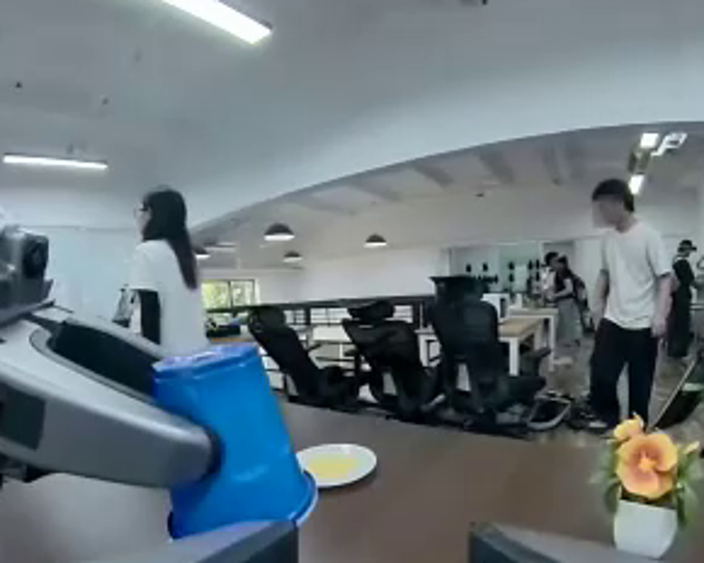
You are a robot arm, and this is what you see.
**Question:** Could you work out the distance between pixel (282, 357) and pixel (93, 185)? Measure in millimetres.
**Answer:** 4666 mm

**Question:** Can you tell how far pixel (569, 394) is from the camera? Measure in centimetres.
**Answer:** 275.4 cm

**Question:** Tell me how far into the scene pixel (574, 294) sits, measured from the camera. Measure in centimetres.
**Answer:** 408.5 cm

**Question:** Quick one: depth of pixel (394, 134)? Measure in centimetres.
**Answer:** 308.6 cm

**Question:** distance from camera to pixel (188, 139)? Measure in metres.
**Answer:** 4.793 m

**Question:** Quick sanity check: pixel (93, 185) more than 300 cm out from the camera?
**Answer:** yep

